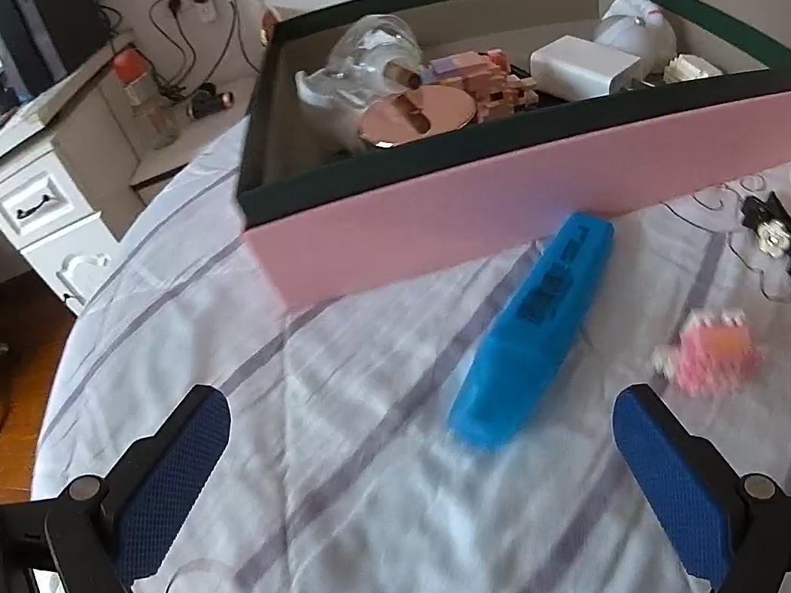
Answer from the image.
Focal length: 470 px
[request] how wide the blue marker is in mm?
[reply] 25 millimetres.
